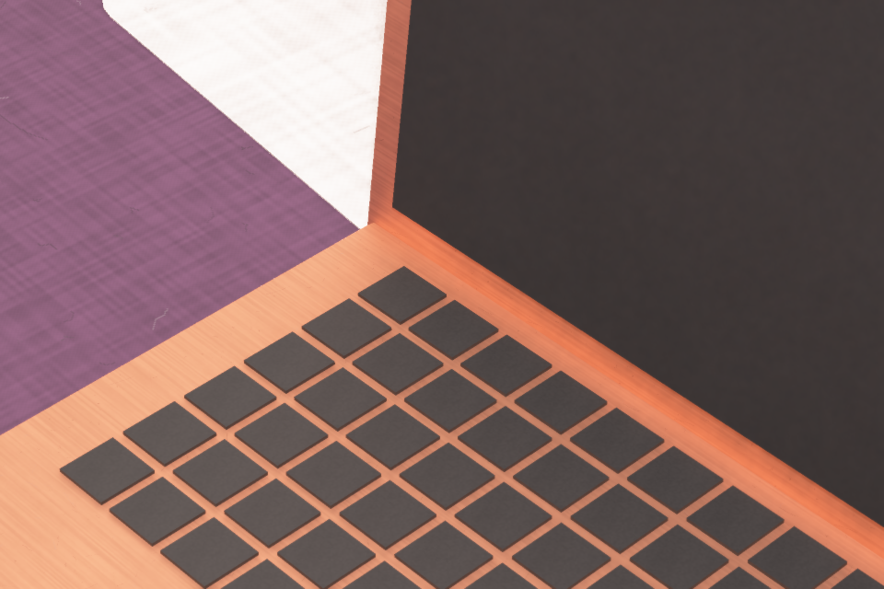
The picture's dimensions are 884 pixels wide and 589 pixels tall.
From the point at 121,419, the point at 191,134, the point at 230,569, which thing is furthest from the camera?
the point at 191,134

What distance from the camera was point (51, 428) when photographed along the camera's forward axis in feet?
2.200

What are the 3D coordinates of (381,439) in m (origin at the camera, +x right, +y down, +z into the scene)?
(-0.014, 0.035, 0.665)

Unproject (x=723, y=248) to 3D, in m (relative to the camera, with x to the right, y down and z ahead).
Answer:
(0.065, -0.011, 0.637)

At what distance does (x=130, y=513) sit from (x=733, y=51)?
175 millimetres

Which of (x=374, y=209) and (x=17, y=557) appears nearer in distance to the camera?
(x=17, y=557)

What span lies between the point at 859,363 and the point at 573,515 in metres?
0.077

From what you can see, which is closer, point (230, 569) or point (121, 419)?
point (230, 569)

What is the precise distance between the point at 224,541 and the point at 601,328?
0.109 metres

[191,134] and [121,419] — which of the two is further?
[191,134]

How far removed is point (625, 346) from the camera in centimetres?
67.4

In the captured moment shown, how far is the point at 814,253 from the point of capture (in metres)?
0.617

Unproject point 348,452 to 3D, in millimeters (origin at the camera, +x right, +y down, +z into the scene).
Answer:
(-22, 38, 662)

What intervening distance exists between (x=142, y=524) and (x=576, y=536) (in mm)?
101

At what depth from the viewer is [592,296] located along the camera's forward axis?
677 mm

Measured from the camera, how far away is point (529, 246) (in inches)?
27.08

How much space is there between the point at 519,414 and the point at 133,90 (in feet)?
0.622

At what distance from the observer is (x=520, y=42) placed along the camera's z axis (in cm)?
66.5

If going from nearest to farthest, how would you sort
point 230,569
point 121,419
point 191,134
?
point 230,569 → point 121,419 → point 191,134

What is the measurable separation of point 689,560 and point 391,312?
0.113 meters

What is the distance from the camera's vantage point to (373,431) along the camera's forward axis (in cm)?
66.7

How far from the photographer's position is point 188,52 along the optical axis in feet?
2.675

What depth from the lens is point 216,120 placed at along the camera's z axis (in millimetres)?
790
